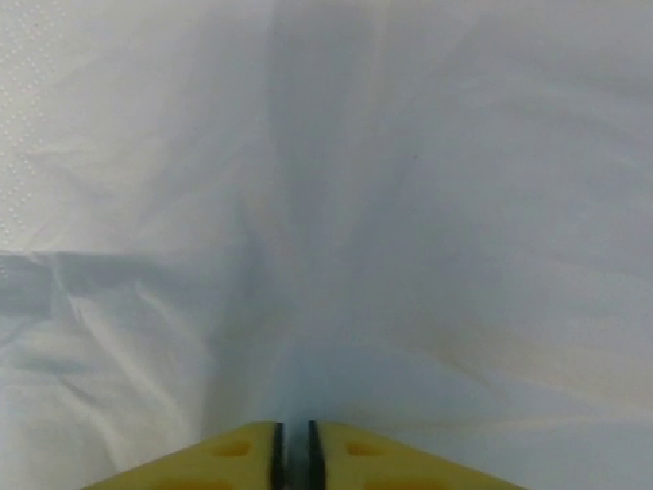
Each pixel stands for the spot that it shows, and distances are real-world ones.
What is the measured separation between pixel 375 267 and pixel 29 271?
0.223ft

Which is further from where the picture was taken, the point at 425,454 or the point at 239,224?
the point at 239,224

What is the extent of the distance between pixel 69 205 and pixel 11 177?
0.048 feet

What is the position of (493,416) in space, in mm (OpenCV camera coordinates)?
(30, 31, 97)

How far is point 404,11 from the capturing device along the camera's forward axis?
11.2cm

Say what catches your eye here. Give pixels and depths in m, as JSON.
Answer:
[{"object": "soft white napkin", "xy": [394, 192], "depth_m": 0.103}]

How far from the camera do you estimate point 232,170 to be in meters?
0.10

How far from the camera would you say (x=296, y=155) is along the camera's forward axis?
10.3 cm

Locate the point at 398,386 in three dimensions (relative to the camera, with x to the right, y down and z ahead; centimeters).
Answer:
(1.3, 2.6, 9.7)

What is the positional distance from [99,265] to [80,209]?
0.01 meters

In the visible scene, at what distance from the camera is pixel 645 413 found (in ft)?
0.33

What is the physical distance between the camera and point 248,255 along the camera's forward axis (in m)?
0.10

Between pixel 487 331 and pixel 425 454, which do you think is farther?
pixel 487 331

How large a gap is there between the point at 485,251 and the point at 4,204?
9.6 centimetres

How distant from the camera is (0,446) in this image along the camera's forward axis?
92mm

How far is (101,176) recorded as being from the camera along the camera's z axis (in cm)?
10.4

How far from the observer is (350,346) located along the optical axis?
0.10 metres
